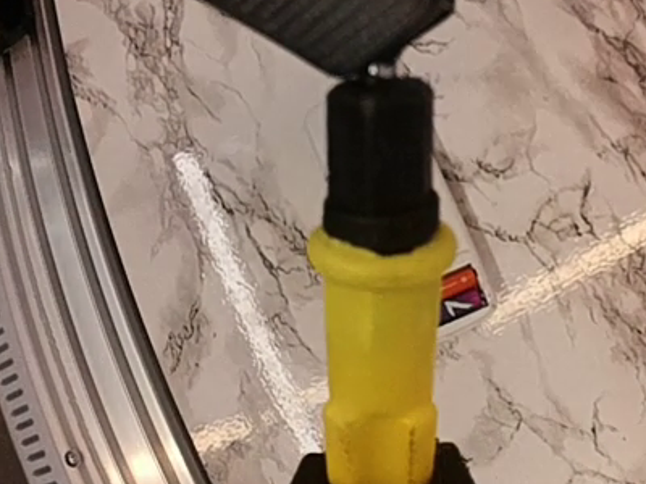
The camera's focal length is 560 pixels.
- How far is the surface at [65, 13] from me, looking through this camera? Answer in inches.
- Maybe 14.1 in.
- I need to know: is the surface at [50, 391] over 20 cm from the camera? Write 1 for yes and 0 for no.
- 1
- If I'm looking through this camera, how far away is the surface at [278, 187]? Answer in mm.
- Roughly 298 mm.
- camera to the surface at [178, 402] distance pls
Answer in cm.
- The camera is 29.7 cm from the surface at [178, 402].
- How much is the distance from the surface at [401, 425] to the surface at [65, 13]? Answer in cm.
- Roughly 39.7 cm.
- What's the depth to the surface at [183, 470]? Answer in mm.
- The depth is 292 mm.
